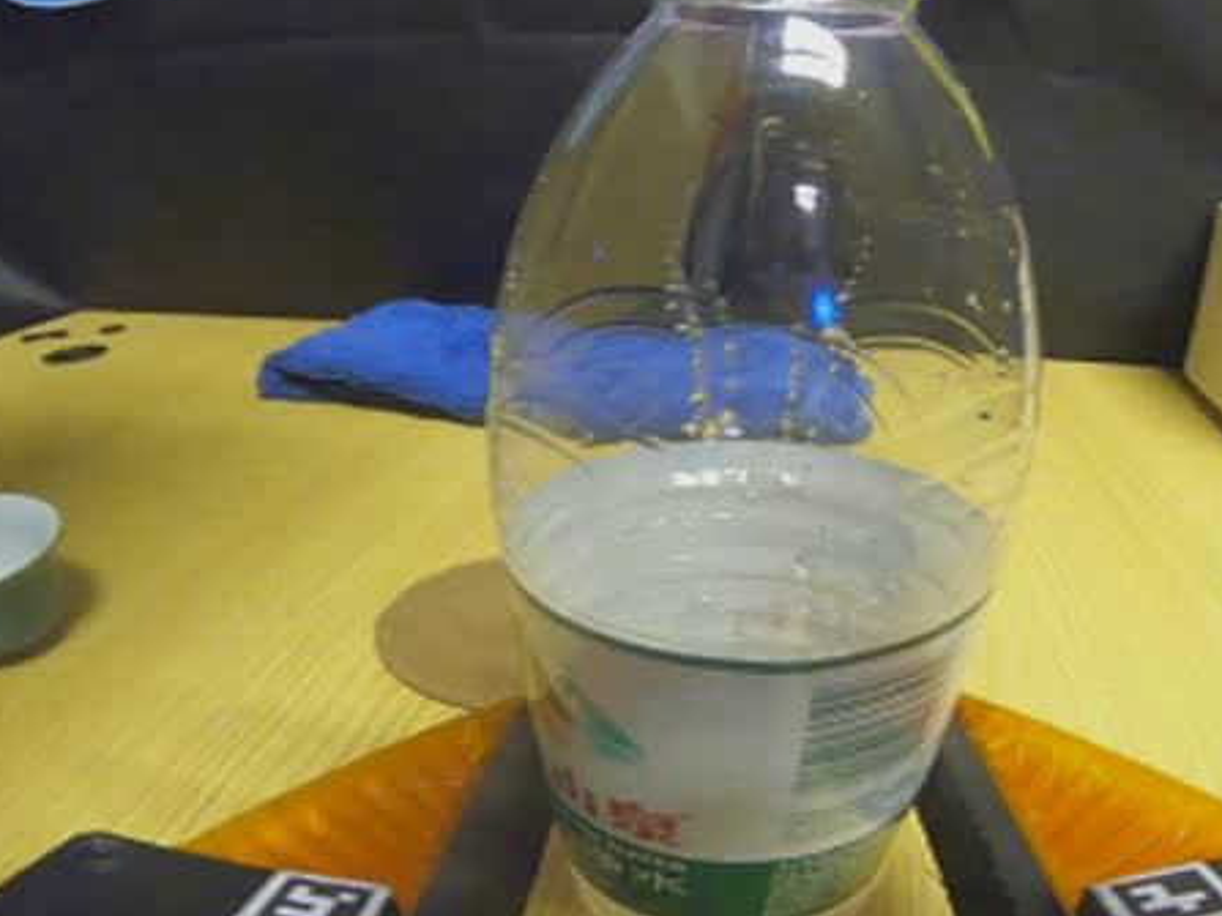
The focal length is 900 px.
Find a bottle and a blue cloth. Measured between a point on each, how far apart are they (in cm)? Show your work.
Bottle: at (766, 313), depth ≈ 8.6 cm
Blue cloth: at (621, 375), depth ≈ 9.0 cm
Difference across the image ≈ 1.6 cm
Depth difference = 9.0 - 8.6 = 0.4 cm
Straight-line distance = √(difference across the image² + depth difference²) = √(1.6² + 0.4²) = 1.6 cm
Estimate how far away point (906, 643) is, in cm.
9.9
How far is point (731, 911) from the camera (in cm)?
11.9
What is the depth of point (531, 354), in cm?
9.6
